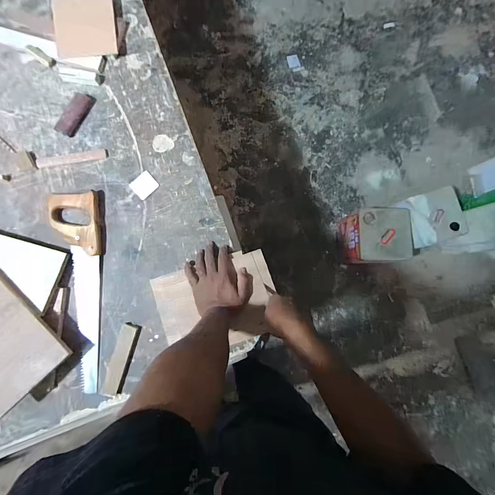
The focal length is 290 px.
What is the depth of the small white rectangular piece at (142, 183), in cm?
65.3
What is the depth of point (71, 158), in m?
0.641
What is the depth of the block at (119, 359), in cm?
60.6
